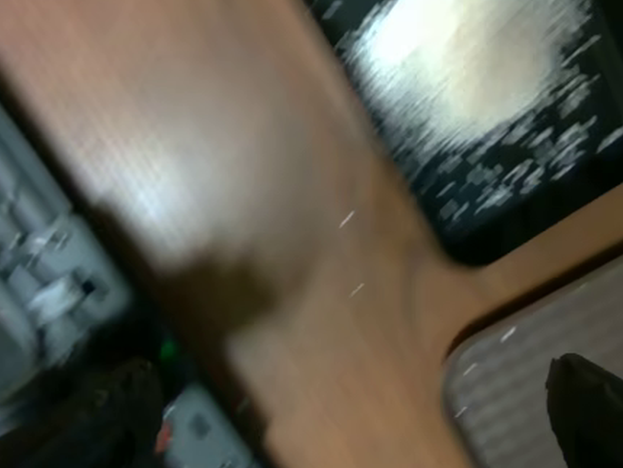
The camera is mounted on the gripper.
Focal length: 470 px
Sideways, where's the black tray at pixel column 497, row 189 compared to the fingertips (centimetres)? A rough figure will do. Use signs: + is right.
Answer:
+10
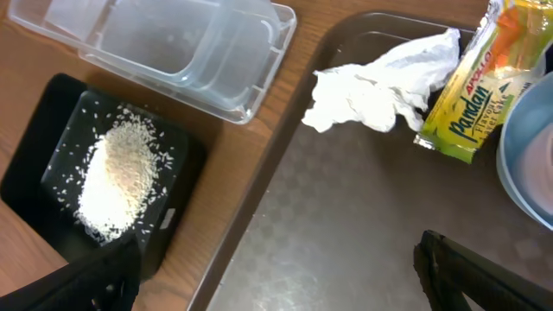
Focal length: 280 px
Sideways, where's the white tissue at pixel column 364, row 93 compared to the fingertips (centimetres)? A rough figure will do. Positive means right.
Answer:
+7
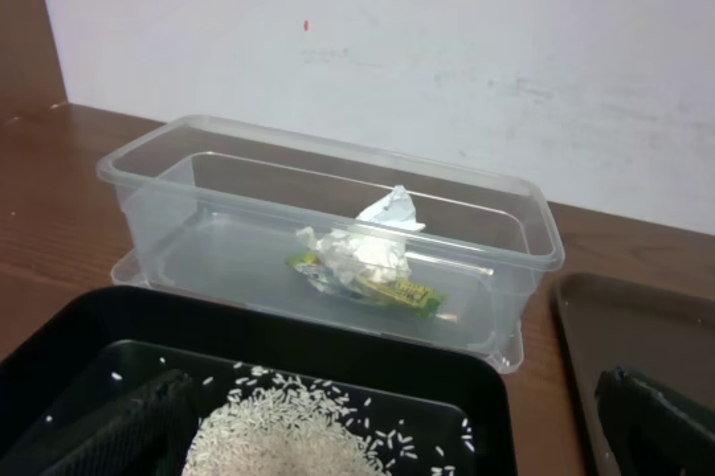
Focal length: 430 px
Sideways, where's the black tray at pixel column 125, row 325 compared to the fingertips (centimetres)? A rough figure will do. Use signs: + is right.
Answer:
-18
